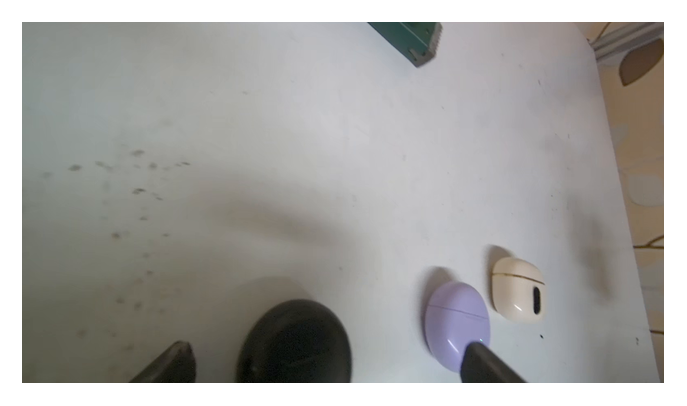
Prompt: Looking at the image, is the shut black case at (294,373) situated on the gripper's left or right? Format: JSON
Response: {"answer": "left"}

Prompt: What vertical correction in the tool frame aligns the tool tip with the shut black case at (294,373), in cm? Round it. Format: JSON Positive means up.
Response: {"up_cm": -1}

